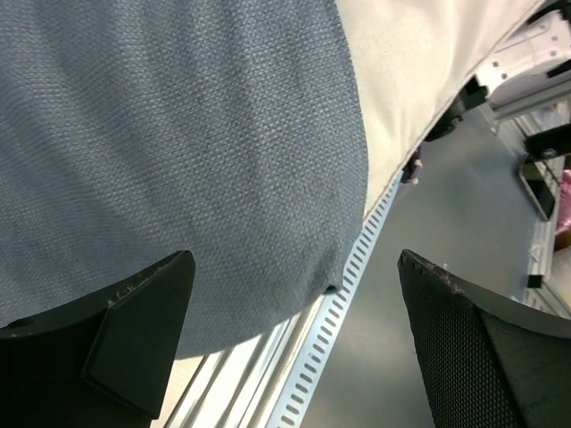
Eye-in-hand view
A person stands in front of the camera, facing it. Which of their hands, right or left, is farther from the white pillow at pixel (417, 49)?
Right

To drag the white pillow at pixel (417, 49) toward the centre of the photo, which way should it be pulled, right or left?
Left

